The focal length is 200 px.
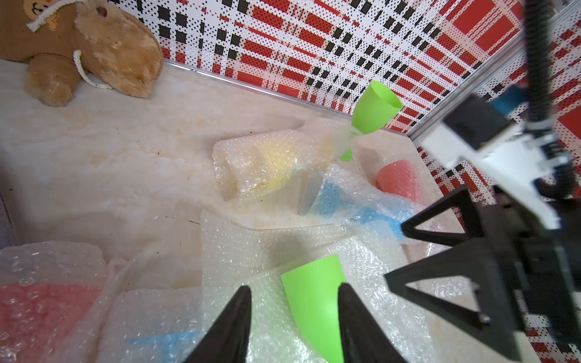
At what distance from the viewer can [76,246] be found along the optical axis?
0.555 feet

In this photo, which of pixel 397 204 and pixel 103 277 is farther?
pixel 397 204

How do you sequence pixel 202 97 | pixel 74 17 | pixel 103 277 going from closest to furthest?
pixel 103 277, pixel 74 17, pixel 202 97

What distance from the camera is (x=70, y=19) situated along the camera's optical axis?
27.2cm

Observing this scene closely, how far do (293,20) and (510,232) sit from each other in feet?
1.686

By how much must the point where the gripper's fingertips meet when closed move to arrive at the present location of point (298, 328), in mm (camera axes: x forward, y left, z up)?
(173, -6, -134)

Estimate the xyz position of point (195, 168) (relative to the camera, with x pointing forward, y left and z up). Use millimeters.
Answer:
(335, 162, 18)

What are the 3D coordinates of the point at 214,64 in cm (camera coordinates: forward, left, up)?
(50.5, 19.7, 26.7)

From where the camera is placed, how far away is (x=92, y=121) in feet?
0.982

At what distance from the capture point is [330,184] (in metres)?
0.332

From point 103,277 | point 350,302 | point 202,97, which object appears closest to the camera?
point 350,302

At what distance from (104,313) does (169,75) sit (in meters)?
0.398

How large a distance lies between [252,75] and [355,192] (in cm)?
41.0

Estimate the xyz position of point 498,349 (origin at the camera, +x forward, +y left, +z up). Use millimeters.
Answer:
(128, -129, -100)

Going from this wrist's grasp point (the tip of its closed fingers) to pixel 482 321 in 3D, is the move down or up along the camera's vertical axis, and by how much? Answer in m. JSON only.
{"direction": "down", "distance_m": 0.040}

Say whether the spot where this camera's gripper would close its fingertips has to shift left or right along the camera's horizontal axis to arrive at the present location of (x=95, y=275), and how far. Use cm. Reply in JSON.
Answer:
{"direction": "left", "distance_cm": 17.0}

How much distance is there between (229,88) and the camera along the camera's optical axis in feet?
1.548

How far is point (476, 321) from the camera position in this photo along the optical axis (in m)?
0.139

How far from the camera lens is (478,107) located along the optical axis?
0.440ft

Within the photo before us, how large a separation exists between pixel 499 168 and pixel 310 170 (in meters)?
0.252

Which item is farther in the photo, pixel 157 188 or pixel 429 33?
pixel 429 33

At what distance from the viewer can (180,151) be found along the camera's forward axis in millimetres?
339

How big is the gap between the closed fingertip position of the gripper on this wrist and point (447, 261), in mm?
114

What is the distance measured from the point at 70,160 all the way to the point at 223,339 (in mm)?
341

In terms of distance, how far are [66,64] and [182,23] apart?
0.735 ft

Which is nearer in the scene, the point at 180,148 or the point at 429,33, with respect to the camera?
the point at 180,148

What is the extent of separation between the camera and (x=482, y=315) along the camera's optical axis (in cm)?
14.0
